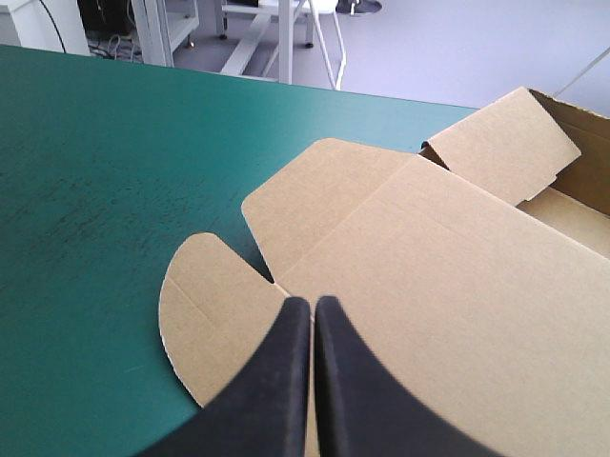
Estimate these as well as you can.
Of the spot at pixel [538, 189] and the lid at [429, 276], which one is farther from the camera?
=> The spot at pixel [538, 189].
The spot at pixel [421, 432] or the spot at pixel [243, 133]: which one is farther away from the camera?
=> The spot at pixel [243, 133].
Figure out whether the spot at pixel [273, 53] or the spot at pixel [360, 426] is nearer the camera.
=> The spot at pixel [360, 426].
From this vantage point, how far off is the spot at pixel [105, 378]?
=> 14.0 inches.
If I drew a straight line from the spot at pixel [421, 432] to the lid at [429, 276], how long would it be?
=> 12.3 inches.
If I'm looking through this camera, how far away is the spot at pixel [321, 325]?
=> 4.0 inches.
